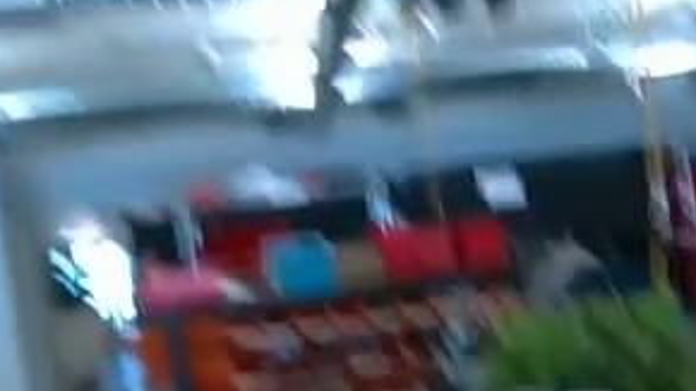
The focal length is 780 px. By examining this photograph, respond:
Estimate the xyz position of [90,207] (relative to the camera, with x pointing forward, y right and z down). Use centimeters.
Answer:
(497.1, -151.4, 8.8)

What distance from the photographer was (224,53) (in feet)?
14.964

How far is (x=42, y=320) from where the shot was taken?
507.5 cm

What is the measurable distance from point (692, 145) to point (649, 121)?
1.008ft

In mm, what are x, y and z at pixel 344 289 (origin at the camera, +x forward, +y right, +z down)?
(3126, -7, 376)

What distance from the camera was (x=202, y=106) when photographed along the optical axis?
5.003m

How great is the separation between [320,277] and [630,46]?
8.638 feet

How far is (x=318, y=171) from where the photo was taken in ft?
16.056

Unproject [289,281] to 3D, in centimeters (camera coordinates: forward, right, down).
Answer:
(314.6, -22.3, 34.7)

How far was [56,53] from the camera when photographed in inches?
179.22

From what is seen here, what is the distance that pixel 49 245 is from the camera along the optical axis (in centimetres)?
497.5

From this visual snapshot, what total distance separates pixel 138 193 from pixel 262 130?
0.839m

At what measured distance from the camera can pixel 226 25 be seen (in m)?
4.379

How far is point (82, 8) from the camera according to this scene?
426.0cm

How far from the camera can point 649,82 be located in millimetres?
4628

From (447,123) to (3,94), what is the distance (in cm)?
252.8

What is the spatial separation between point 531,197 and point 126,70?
2.382 meters
